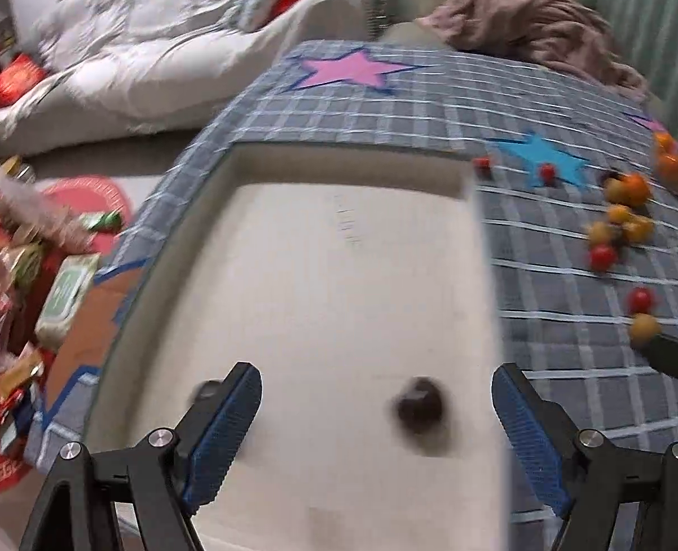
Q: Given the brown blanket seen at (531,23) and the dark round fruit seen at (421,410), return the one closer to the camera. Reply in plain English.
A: Looking at the brown blanket seen at (531,23) and the dark round fruit seen at (421,410), the camera sits closer to the dark round fruit.
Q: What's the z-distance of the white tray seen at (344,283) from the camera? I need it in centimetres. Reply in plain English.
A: Measured from the camera, the white tray seen at (344,283) is 22.2cm away.
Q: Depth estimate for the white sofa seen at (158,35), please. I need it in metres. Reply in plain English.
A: The depth of the white sofa seen at (158,35) is 1.263m.
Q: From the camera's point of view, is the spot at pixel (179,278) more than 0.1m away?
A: yes
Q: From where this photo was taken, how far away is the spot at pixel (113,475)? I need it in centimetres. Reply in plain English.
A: In this image, the depth of the spot at pixel (113,475) is roughly 6.0cm.
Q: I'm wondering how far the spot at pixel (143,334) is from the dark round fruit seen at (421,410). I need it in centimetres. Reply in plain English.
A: distance from the dark round fruit seen at (421,410) to the spot at pixel (143,334) is roughly 16.5cm
